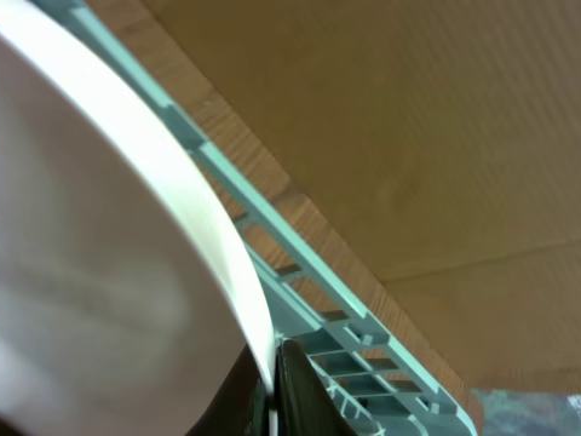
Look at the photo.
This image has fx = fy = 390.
Give the depth of the surface at column 504, row 131 relative to the camera.
about 12.0 inches
Along the viewing direction, how far away is the surface at column 539, row 259?
about 14.3 inches
How far into the scene is the surface at column 247, row 55, counting from the camera?
about 13.9 inches
Could you estimate how far the surface at column 220, row 401 is from the camera?
about 2.5 inches
how far away is the surface at column 452, row 125 from the camera in this shot
about 12.5 inches
Tell me how far it is between the surface at column 220, row 401 and the surface at column 247, row 55.
about 13.4 inches
